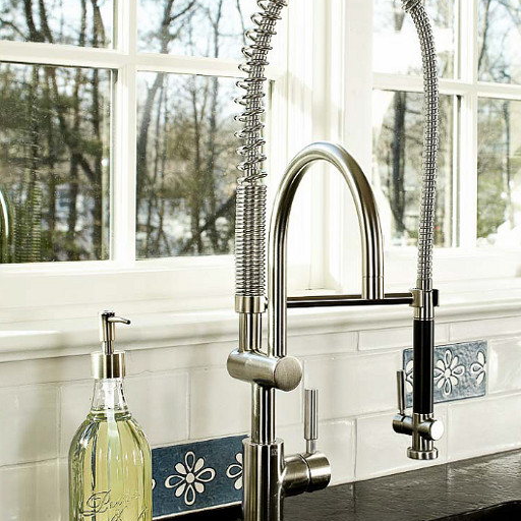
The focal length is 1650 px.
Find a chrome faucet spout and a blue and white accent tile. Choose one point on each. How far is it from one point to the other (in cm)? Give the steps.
Chrome faucet spout: at (251, 253), depth ≈ 161.3 cm
Blue and white accent tile: at (196, 475), depth ≈ 171.5 cm
Offset in the image plane ≈ 23.7 cm
Depth offset = 171.5 - 161.3 = 10.2 cm
Total distance = sqrt(offset in the image plane^2 + depth offset^2) = sqrt(23.7^2 + 10.2^2) = 25.8 cm
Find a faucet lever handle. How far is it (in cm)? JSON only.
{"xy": [310, 420], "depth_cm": 164.8}
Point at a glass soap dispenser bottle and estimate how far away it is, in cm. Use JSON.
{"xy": [109, 477], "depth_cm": 151.9}
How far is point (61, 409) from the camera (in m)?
1.612
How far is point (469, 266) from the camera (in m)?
2.132
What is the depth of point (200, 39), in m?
1.864
